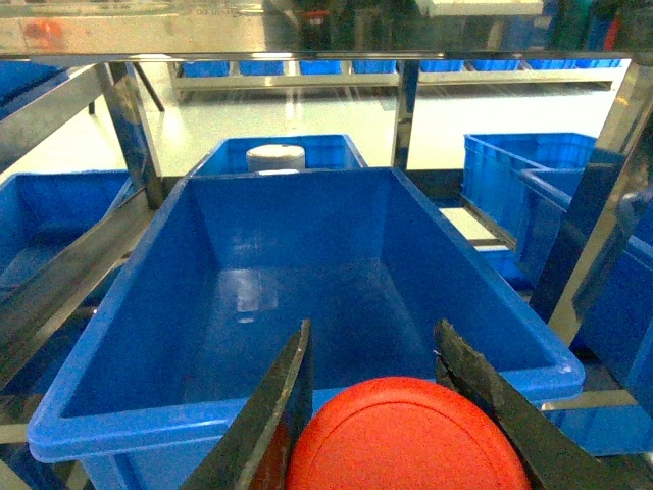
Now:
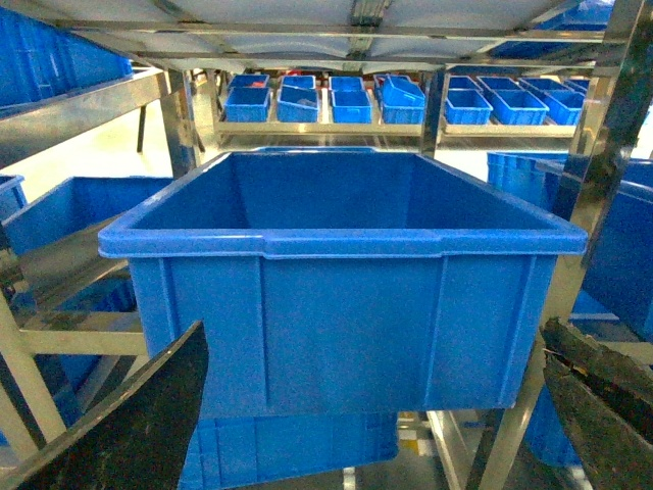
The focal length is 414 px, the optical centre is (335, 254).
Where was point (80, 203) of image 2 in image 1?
[28, 204]
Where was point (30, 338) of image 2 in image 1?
out of view
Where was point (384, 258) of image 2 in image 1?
hidden
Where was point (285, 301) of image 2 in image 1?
hidden
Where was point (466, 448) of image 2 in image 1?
hidden
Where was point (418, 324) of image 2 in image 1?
hidden
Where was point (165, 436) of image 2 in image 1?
on the gripper
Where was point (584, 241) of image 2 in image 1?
[579, 387]
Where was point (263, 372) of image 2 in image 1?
out of view
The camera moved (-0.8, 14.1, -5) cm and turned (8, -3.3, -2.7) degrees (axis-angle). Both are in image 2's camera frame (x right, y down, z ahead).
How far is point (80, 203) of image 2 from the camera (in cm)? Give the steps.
Same point in image 1: (28, 204)
Lens distortion: small
With the camera's turn undone = (28, 204) rotated by (-8, 3.3, 2.7) degrees = (67, 250)
Shift in y = 250 - 203 = 47 px
Pixels from centre = 250 - 254 = -4 px
Depth = (focal length * move down - pixels from centre * move ahead) / shift = (414 * 14.1 - (-4) * (-5)) / 47 = (5837.4 - 20) / 47 = 5817.4 / 47 = 123.8 cm
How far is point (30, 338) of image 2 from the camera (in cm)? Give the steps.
Same point in image 1: out of view, so can't triangulate
Depth by eye ≈ 50.2 cm
